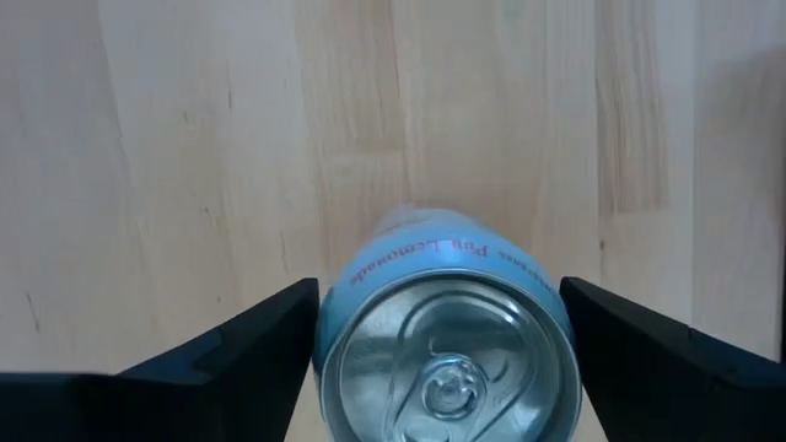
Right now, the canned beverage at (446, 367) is 2.6 centimetres from the gripper tips.
